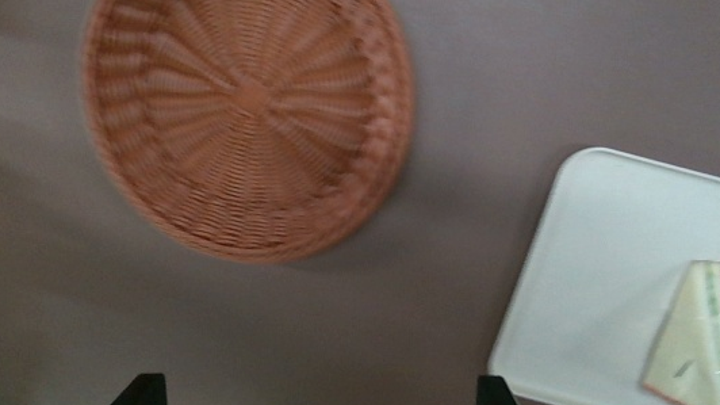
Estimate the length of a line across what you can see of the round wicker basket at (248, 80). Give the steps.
Real span ≈ 28.7 cm
Edge pixels: (85, 87), (412, 87)
Span in the image = 412 − 85 = 327 px
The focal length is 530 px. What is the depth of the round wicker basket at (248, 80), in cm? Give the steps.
Distance = focal length × real span / span in the image = 530 × 28.7 / 327 = 46.5 cm
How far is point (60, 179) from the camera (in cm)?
54.9
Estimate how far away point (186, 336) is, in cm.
58.4
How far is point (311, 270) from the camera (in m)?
0.542
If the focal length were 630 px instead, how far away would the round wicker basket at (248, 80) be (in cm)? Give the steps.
Distance = focal length × real span / span in the image = 630 × 28.7 / 327 = 55.3 cm
